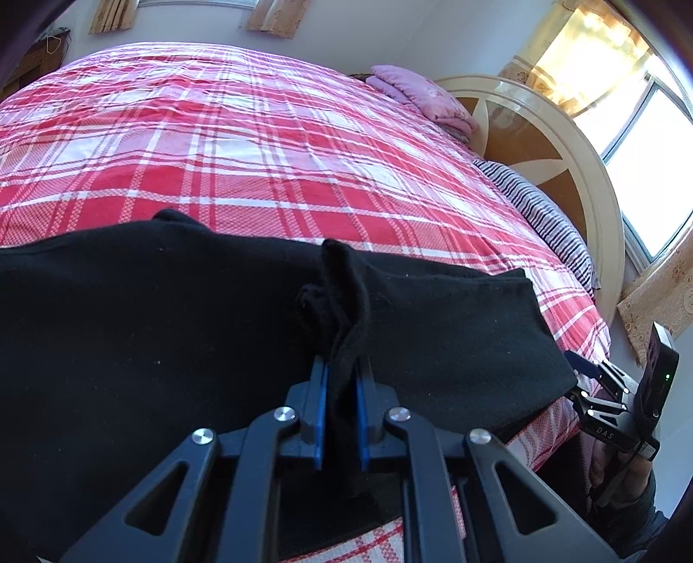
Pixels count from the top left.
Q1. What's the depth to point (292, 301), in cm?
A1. 12.6 centimeters

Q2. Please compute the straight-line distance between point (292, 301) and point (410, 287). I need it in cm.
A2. 8.1 centimeters

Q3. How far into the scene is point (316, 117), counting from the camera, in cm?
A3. 33.7 centimeters

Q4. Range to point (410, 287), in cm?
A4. 16.9 centimeters

